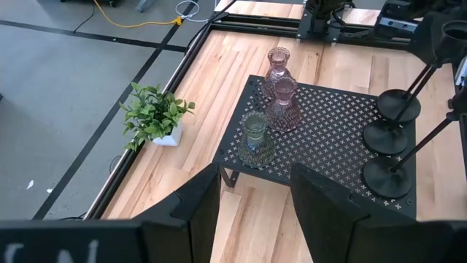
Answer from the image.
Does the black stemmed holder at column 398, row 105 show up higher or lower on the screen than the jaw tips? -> higher
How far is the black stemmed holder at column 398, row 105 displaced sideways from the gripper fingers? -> 28.1 centimeters right
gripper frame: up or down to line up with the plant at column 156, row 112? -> down
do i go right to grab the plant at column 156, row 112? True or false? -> false
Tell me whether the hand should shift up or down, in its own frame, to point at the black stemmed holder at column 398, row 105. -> down
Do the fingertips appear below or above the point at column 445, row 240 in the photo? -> above
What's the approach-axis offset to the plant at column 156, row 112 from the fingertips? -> 39.5 centimeters
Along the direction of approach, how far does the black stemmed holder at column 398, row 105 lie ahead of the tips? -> 31.7 centimeters
